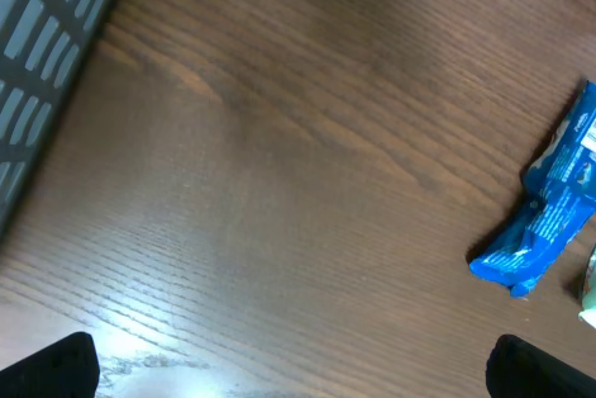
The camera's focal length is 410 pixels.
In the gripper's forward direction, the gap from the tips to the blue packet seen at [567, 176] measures 20.9cm.
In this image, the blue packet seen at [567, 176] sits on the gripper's right.
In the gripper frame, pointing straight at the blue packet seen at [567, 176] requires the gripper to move down.
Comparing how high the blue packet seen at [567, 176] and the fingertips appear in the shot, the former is higher.
